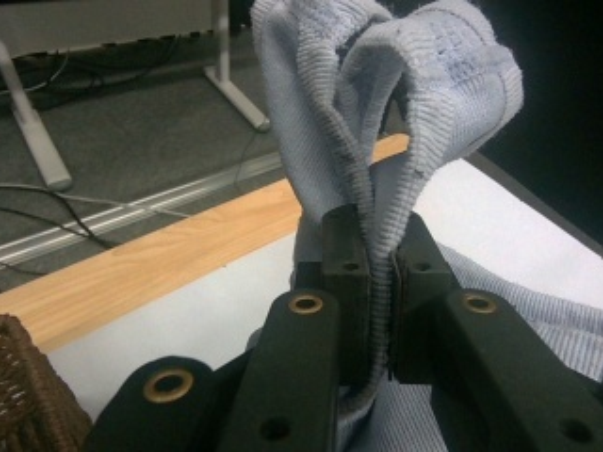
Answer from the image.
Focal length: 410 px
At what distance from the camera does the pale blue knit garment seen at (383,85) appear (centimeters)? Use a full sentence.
The pale blue knit garment seen at (383,85) sits 9.6 cm from the camera.
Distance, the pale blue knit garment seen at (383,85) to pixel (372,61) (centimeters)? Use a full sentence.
The segment joining the pale blue knit garment seen at (383,85) and pixel (372,61) has a length of 0.6 cm.
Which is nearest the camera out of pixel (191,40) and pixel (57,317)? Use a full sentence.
The nearer to the camera, of pixel (191,40) and pixel (57,317), is pixel (57,317).
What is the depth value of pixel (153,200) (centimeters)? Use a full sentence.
The photo places pixel (153,200) at a depth of 134.1 cm.
